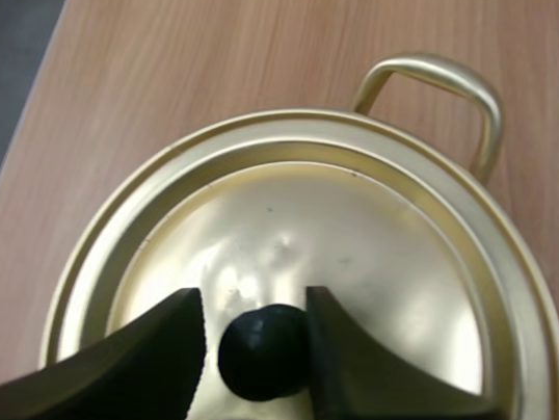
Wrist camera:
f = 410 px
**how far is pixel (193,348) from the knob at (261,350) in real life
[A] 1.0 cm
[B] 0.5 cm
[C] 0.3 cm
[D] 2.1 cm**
[D]

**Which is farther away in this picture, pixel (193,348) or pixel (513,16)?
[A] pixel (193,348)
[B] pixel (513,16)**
[B]

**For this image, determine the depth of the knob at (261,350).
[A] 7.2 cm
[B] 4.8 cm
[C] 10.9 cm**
[C]

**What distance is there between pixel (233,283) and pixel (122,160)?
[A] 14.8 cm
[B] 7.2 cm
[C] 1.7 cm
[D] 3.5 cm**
[A]

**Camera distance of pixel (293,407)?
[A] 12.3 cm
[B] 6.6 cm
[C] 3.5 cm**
[A]

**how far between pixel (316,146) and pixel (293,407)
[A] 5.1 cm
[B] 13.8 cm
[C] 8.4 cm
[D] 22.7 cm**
[C]

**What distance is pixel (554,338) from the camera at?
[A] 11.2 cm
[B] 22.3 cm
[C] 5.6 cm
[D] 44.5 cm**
[A]

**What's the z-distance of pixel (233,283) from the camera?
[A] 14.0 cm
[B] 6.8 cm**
[A]

